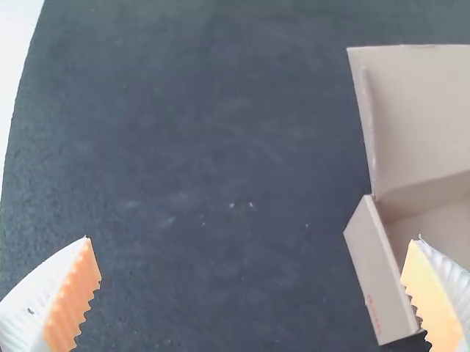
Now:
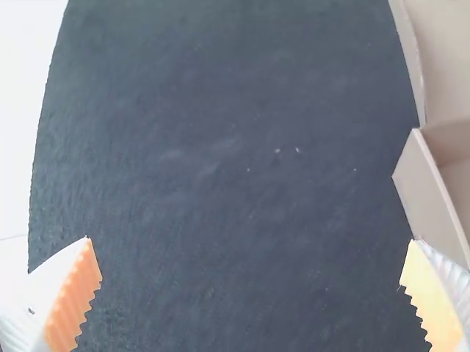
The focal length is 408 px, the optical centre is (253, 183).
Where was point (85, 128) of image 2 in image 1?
[48, 172]
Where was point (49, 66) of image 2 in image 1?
[15, 100]
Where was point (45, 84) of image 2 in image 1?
[11, 119]
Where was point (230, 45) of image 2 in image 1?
[190, 91]
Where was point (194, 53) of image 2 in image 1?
[154, 98]
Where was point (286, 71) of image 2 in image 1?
[244, 121]
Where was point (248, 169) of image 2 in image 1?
[203, 224]
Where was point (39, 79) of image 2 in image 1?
[5, 113]
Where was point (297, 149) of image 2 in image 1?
[250, 205]
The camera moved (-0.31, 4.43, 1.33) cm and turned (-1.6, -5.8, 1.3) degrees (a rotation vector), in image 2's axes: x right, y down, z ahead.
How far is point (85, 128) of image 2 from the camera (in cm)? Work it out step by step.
Same point in image 1: (48, 172)
Lens distortion: too large to triangulate
Estimated depth ≈ 44.1 cm
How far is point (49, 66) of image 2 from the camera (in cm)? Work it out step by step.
Same point in image 1: (15, 100)
Lens distortion: too large to triangulate
Estimated depth ≈ 50.7 cm
